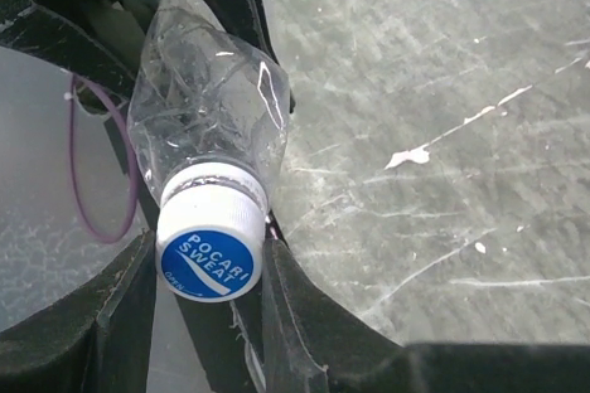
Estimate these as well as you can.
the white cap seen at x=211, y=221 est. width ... 0.029 m.
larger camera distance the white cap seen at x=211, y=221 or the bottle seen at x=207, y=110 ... The bottle.
